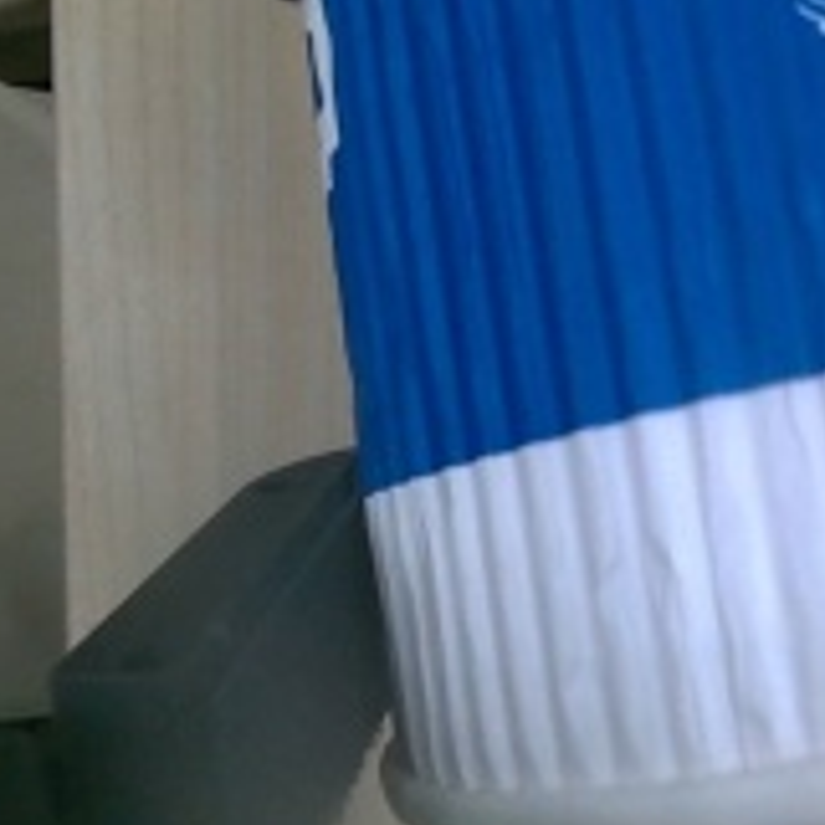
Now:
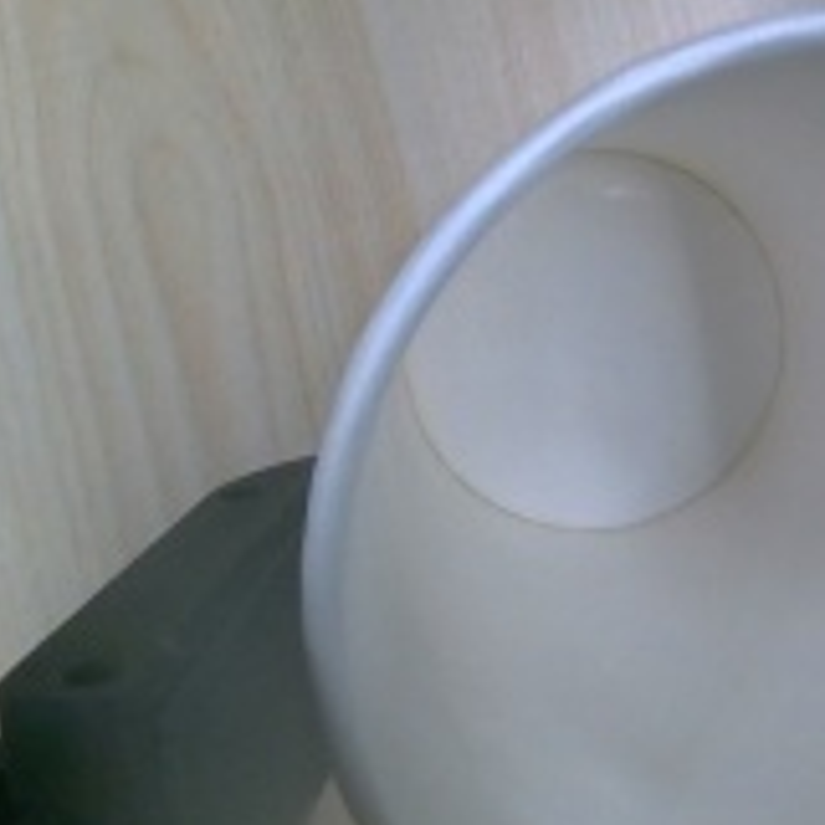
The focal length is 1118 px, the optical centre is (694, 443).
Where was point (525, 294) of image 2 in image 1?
hidden
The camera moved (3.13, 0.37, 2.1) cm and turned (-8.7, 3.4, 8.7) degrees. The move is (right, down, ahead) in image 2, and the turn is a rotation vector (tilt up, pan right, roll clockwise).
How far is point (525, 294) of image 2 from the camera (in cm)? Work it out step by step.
In image 1: hidden, so can't triangulate
Estimated depth ≈ 16.2 cm
